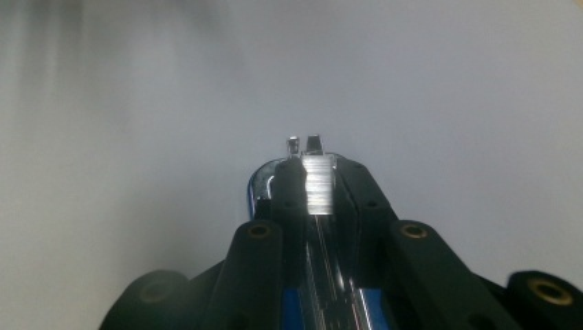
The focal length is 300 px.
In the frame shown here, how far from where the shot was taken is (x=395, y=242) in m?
0.065

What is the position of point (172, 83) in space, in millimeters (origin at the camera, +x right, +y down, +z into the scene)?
(-78, -53, 195)

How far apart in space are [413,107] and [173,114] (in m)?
0.147

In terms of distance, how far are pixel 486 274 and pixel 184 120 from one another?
0.179 m

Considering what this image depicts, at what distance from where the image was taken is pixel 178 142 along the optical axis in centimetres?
17.4

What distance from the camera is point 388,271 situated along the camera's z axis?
68mm

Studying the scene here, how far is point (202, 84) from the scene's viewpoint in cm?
19.4

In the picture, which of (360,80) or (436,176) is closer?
(436,176)

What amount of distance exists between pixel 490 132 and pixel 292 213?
0.156 m

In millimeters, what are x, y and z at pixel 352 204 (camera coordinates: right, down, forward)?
(16, 10, 79)

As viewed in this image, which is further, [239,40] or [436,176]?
[239,40]

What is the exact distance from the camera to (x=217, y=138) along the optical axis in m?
0.175

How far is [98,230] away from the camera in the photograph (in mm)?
150

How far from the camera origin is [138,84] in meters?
0.195

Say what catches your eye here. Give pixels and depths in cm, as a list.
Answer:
- metal staple strip [316, 182]: 9.4 cm

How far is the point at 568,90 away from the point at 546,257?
0.116 m

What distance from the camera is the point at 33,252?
14.5 cm

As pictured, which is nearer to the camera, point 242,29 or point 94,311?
point 94,311
